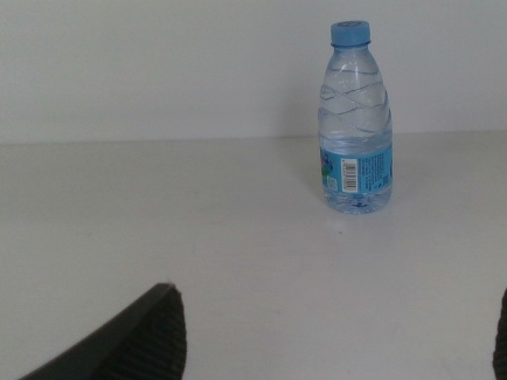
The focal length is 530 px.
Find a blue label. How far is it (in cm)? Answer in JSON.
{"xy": [354, 173], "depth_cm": 46.7}
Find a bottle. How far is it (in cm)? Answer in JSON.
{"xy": [354, 103], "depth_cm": 44.6}
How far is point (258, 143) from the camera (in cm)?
65.5
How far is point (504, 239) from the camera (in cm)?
44.3
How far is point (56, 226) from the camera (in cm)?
49.8
